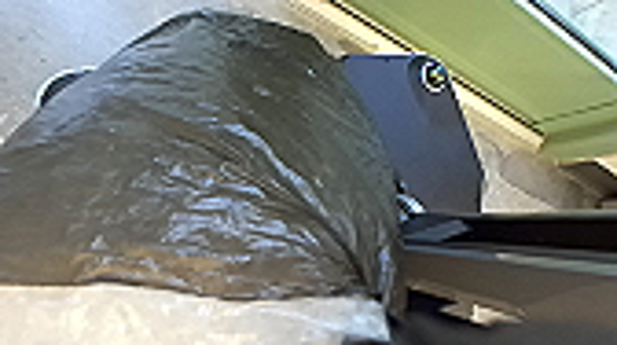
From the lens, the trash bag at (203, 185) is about fourteen centimetres away.
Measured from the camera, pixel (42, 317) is thirteen centimetres away.
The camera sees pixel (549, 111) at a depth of one hundred thirteen centimetres.
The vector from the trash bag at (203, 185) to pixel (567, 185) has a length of one hundred fifty-three centimetres.
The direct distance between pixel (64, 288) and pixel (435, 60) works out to sixty-six centimetres.
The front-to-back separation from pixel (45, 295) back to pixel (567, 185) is one hundred fifteen centimetres.
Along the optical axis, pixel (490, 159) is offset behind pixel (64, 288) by one hundred centimetres.
